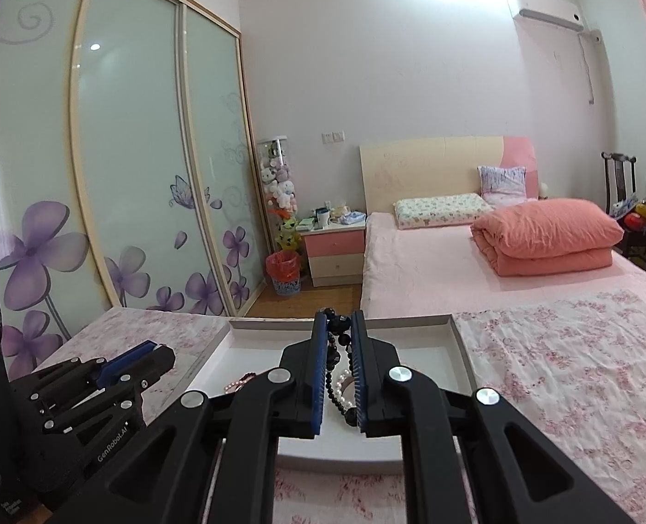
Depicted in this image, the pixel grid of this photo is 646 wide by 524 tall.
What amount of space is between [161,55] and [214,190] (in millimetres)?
955

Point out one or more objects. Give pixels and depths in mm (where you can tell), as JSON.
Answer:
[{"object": "folded orange quilt", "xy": [546, 235], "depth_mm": 882}, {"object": "tray", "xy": [461, 355], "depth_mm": 285}, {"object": "dark bead strand", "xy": [340, 341]}, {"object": "bed", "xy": [431, 268], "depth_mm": 1228}, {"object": "wardrobe", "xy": [132, 156], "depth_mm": 1041}]

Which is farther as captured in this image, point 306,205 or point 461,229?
point 306,205

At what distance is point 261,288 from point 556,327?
2.165 m

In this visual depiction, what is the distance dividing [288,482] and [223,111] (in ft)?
7.111

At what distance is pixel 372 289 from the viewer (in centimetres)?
115.2

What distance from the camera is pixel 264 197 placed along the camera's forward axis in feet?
7.640

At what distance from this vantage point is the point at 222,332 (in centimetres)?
39.9

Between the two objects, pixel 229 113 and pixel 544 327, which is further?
pixel 229 113

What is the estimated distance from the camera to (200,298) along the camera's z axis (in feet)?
5.066

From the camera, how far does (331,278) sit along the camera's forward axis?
215.2cm

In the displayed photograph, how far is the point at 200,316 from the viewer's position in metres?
0.514

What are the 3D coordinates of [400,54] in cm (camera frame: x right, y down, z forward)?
(59.0, -164.7, 174.5)

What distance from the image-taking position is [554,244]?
86.5 centimetres

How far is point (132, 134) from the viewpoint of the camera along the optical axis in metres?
1.019

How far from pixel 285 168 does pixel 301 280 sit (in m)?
0.904

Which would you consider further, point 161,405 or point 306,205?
point 306,205

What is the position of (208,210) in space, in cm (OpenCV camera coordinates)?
(-70.9, -31.2, 163.6)
